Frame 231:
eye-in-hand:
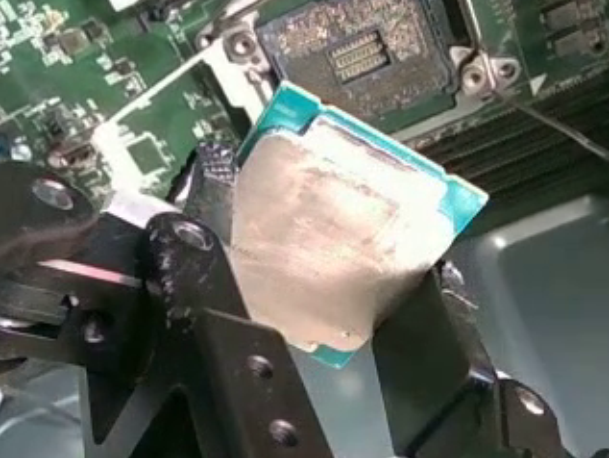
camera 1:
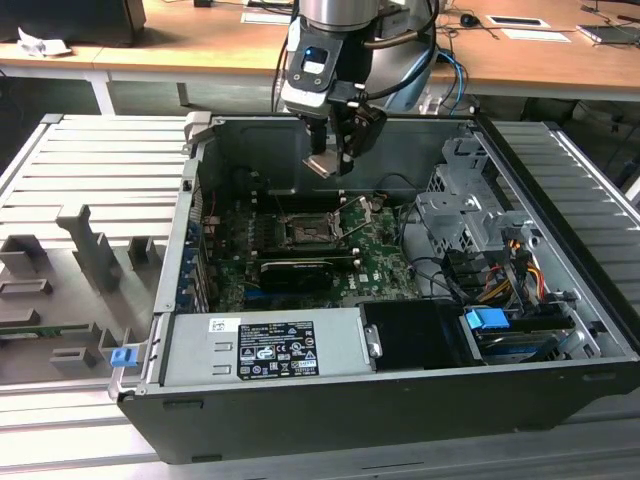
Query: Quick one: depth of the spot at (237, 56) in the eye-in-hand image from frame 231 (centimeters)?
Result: About 27.5 cm
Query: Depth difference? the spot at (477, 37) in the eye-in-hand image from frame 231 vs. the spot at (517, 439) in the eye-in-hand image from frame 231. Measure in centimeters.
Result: About 16.6 cm
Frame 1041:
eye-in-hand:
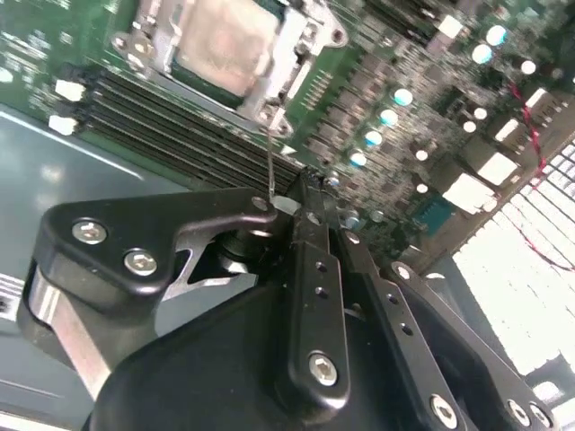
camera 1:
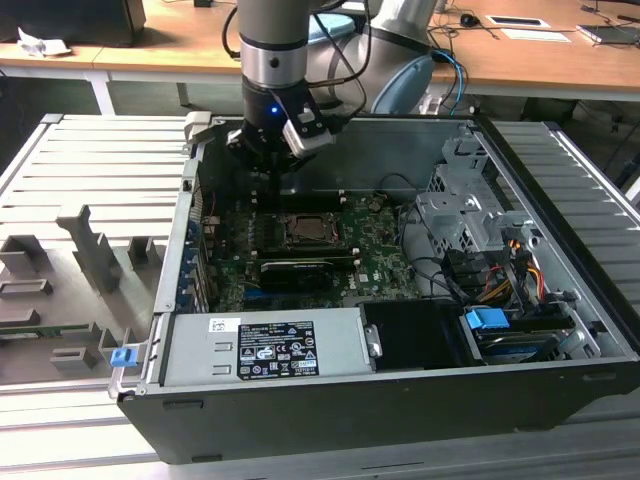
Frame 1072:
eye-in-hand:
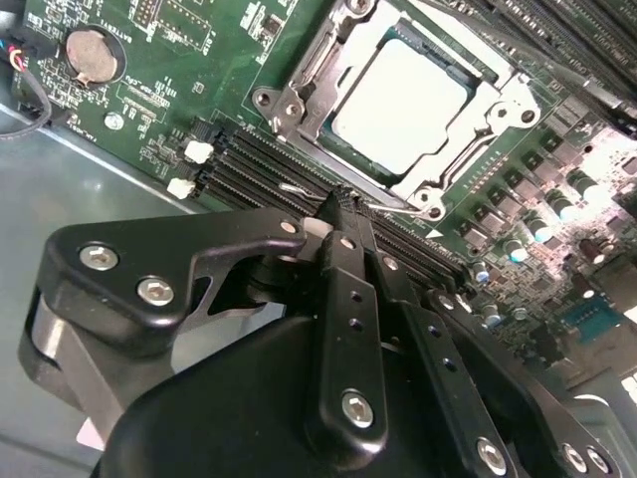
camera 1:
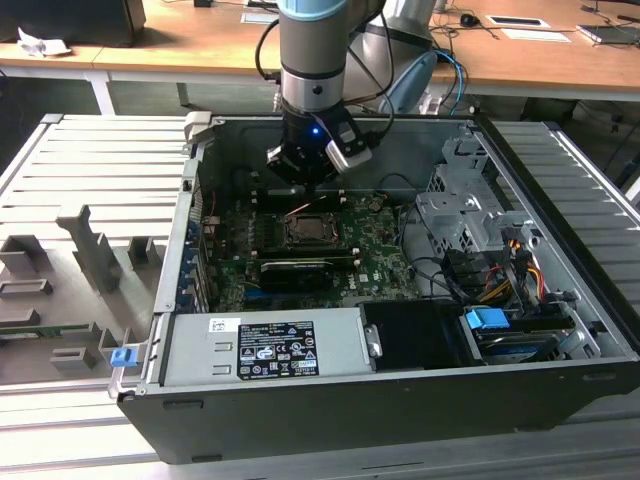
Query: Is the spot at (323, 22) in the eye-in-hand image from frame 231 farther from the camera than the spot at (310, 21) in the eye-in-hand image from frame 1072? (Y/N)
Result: Y
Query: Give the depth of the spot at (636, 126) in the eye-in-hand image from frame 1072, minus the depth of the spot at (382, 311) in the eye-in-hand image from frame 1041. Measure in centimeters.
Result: 6.7 cm
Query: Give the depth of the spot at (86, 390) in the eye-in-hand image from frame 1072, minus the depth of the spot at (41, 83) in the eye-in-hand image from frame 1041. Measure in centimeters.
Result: -12.4 cm
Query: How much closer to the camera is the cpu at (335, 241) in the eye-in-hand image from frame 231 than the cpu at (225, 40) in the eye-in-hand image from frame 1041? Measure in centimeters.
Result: 2.7 cm
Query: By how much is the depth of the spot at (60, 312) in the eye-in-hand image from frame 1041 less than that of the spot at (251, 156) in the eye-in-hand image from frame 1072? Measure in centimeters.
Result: 10.8 cm
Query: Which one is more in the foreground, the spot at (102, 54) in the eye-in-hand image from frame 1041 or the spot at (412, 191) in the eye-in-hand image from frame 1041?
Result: The spot at (102, 54) in the eye-in-hand image from frame 1041
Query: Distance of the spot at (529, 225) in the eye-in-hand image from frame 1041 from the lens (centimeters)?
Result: About 17.0 cm
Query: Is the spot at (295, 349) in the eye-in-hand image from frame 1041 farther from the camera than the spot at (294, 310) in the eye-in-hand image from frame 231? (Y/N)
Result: N
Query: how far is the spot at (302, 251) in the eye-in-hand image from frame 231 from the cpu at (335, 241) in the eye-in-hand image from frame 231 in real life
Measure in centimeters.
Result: About 0.7 cm
